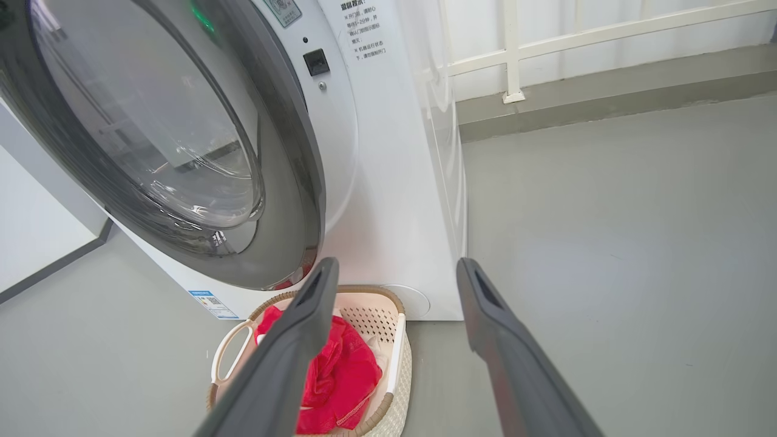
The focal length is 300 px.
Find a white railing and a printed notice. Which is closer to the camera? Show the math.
White railing: pixel (516, 52), depth ~ 95.0 cm
Printed notice: pixel (357, 28), depth ~ 25.8 cm
Comparison: 25.8 < 95.0
Closer: printed notice
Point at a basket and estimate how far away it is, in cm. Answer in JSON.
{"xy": [371, 307], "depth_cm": 48.8}
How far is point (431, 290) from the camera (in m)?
0.46
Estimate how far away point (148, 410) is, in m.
0.58
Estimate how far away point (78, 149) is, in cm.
40.5
